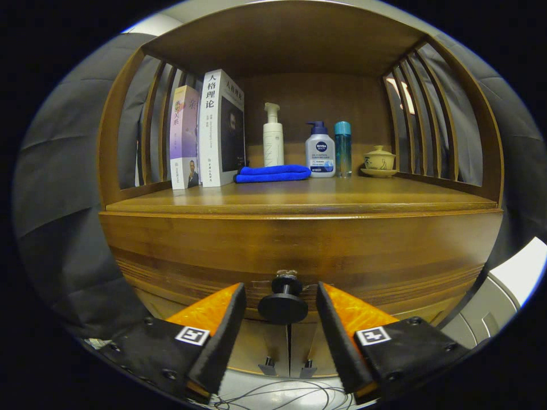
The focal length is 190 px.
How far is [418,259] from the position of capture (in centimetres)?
13.2

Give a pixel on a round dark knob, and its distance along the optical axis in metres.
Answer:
[282, 305], 0.114 metres

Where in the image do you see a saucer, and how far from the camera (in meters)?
(379, 173), 0.348 meters

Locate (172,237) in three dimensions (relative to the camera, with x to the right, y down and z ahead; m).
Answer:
(-0.102, 0.036, 0.166)

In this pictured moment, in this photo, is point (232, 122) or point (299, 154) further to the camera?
point (299, 154)

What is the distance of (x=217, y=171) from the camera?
30.0cm

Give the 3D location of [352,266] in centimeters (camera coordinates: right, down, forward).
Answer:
(6.8, 6.0, 14.3)

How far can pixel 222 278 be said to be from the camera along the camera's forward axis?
0.165 meters

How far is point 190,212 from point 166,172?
240 mm

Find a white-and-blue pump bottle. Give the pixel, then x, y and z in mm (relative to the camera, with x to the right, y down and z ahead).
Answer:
[321,151], at (92, -121, 346)

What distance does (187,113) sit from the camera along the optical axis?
0.284 metres

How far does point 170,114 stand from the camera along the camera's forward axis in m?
0.312

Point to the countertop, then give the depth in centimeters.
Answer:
(303,200), 16.6 centimeters

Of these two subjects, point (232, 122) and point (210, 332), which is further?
point (232, 122)

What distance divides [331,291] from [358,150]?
1.394ft

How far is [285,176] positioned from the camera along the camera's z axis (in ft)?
1.049

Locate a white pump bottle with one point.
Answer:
(272, 136)

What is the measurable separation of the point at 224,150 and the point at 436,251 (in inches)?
14.00

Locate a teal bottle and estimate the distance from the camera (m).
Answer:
[343,147], 0.352 m

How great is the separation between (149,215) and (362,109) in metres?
0.531

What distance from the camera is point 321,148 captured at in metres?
0.344

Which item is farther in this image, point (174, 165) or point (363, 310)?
point (174, 165)

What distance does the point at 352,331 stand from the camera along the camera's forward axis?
0.065 m
